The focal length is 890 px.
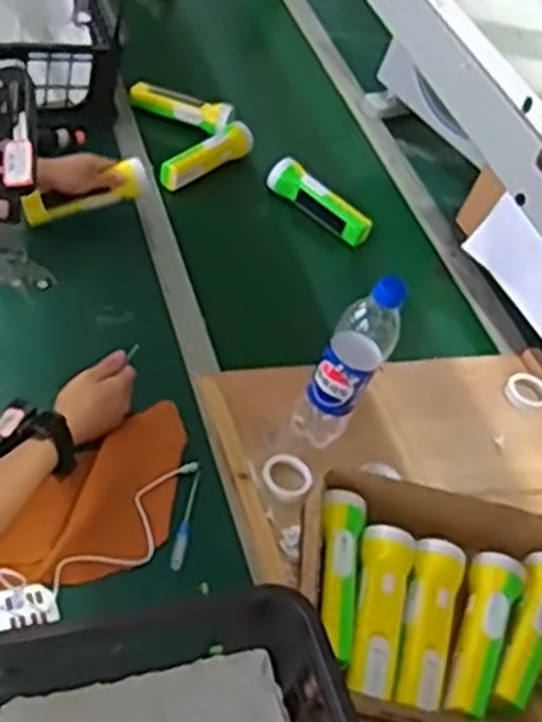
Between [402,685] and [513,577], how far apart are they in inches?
6.97

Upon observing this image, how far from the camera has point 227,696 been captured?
30.02 inches

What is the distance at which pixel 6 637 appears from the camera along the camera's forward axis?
654 millimetres

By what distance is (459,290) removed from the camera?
1322mm

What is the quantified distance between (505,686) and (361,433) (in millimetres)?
325

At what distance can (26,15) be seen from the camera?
5.024ft

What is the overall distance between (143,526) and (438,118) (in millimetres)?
988

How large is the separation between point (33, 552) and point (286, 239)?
2.329 ft

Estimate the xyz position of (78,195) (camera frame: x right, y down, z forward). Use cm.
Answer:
(-25.7, -22.0, 116.4)

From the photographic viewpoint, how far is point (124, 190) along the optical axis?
1185 millimetres

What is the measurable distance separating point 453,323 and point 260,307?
0.965 ft

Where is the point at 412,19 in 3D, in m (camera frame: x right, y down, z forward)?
(0.228, -0.565, 1.519)

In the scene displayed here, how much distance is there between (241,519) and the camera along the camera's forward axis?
919 millimetres

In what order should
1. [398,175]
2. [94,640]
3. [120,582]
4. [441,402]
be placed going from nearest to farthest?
1. [94,640]
2. [120,582]
3. [441,402]
4. [398,175]

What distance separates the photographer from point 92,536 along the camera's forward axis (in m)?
0.866

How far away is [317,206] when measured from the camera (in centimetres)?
134.0

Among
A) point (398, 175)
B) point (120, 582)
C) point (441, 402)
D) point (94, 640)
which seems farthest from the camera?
point (398, 175)

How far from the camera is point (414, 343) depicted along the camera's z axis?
134.0 cm

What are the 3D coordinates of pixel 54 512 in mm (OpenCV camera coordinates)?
(-219, 152, 878)

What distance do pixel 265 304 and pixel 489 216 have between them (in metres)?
0.355

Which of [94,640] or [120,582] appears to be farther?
[120,582]

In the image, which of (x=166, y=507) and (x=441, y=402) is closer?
(x=166, y=507)

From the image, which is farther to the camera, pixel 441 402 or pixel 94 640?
pixel 441 402
